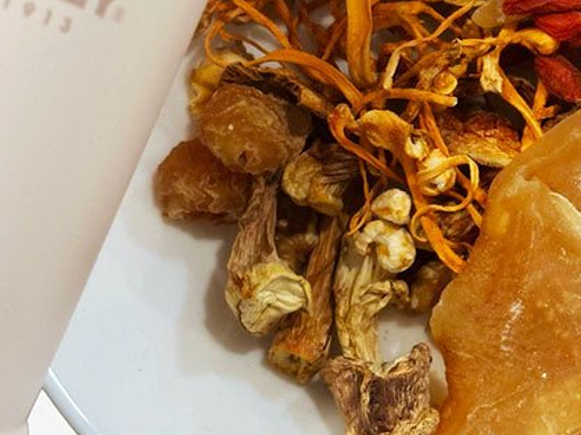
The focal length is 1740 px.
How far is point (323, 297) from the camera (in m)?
0.362
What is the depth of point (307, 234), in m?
0.375
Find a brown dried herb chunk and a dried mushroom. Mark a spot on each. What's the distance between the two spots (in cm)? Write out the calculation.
Brown dried herb chunk: at (253, 128), depth ≈ 35.3 cm
Dried mushroom: at (361, 363), depth ≈ 34.9 cm
Difference in the image plane ≈ 5.2 cm
Depth difference = 35.3 − 34.9 = 0.4 cm
Straight-line distance = √(difference in the image plane² + depth difference²) = √(5.2² + 0.4²) = 5.2 cm
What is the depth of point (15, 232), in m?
0.278
